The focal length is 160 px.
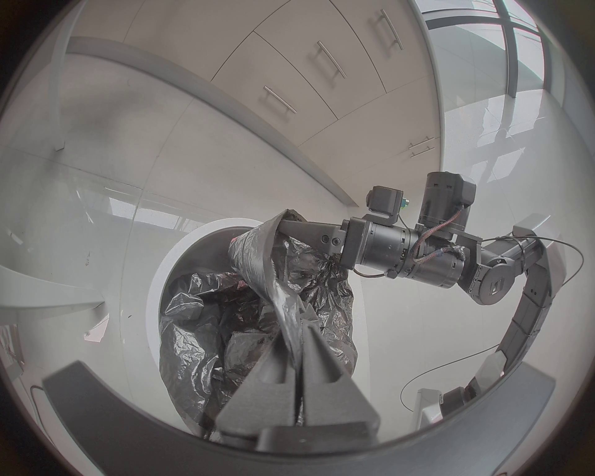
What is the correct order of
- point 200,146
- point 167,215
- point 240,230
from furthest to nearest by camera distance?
point 200,146 → point 167,215 → point 240,230

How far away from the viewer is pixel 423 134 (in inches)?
22.57

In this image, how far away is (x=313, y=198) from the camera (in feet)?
2.951

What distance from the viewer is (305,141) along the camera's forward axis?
0.662 m

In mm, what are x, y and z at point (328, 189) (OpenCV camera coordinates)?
(219, -359, 1125)

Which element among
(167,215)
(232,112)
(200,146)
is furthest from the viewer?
(232,112)

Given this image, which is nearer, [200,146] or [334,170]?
[200,146]

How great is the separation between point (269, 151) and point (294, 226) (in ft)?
2.246

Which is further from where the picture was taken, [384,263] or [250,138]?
[250,138]

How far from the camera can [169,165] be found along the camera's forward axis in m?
0.335

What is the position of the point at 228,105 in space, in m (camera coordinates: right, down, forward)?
(-0.274, -0.530, 0.491)

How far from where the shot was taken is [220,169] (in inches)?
18.51

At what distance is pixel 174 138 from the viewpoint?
35.2cm

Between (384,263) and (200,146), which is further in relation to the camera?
(200,146)

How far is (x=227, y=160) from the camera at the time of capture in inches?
19.56

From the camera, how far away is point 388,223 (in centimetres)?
16.4

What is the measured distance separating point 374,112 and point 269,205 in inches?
22.85

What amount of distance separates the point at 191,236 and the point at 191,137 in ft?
1.585

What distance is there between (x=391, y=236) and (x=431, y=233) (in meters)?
0.045

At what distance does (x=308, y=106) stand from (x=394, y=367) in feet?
5.104

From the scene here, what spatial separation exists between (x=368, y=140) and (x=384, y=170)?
10.93 inches

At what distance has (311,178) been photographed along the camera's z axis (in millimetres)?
964

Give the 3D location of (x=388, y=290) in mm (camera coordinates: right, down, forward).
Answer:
(628, 353, 989)
